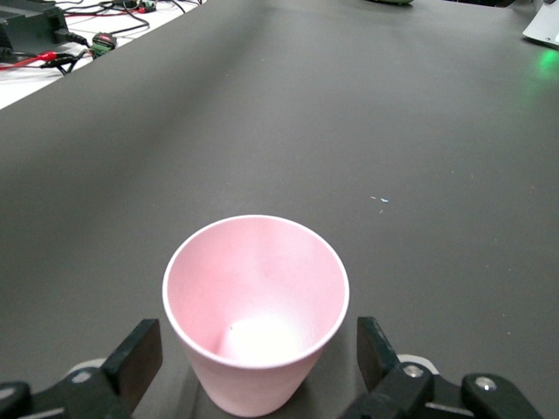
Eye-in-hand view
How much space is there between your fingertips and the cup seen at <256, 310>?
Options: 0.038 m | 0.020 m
0.038 m
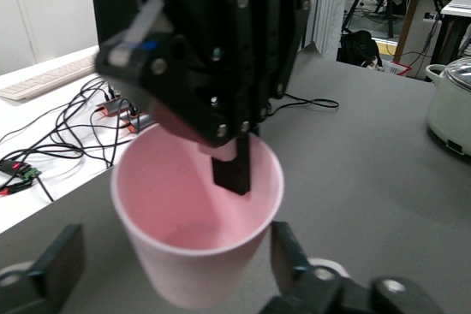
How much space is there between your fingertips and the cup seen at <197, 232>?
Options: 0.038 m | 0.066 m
0.066 m
